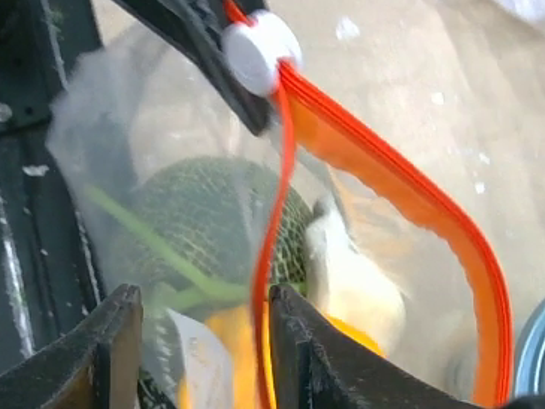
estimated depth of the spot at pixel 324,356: 95 millimetres
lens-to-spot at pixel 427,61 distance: 449 millimetres
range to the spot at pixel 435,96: 443 millimetres
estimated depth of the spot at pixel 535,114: 445 millimetres
